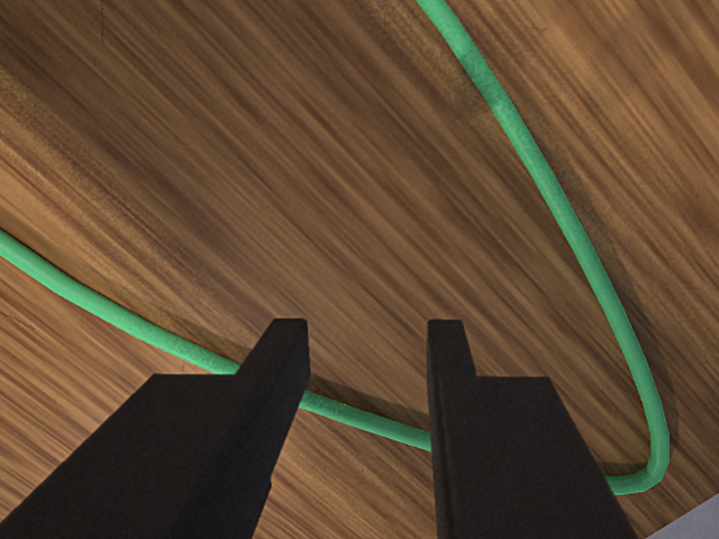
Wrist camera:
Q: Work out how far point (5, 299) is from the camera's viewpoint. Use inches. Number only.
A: 6.2
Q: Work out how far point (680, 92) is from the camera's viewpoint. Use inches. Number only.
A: 5.3
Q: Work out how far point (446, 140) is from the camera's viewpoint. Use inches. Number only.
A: 5.5
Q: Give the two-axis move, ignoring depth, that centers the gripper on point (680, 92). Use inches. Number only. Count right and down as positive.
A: (4.0, -2.6)
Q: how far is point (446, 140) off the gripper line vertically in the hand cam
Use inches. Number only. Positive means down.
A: -1.9
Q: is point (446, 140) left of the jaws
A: No.
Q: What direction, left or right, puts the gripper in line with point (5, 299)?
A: left
